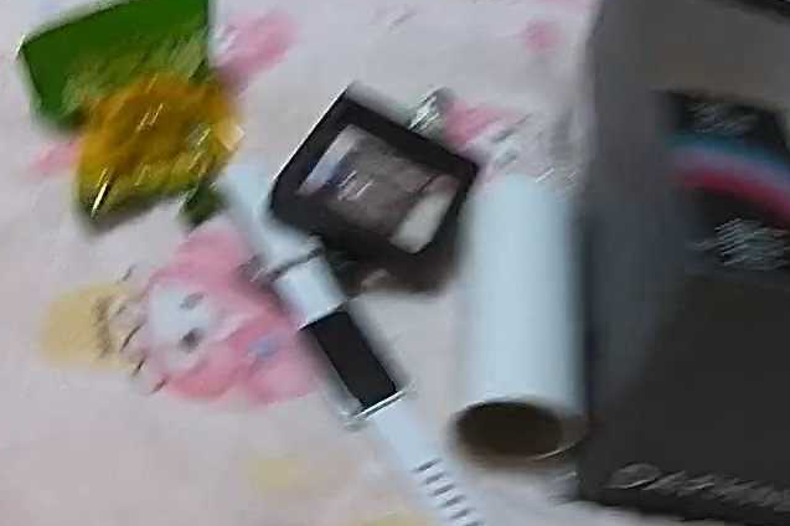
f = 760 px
1. Would a block dropped immediately to the image-left of the white paper roll crowd the space between the white paper roll and the black compact?
yes
2. If the camera image were flipped horizontally, on which side of the black compact would the white paper roll appear, left or right?
left
3. In a coordinate system for this image where y increases upward, would the black compact get a lower y value than the white paper roll?
no
4. In a NumPy image array indexed as img[row, col] with row 0 at the top, is the row index of the black compact smaller than that of the white paper roll?
yes
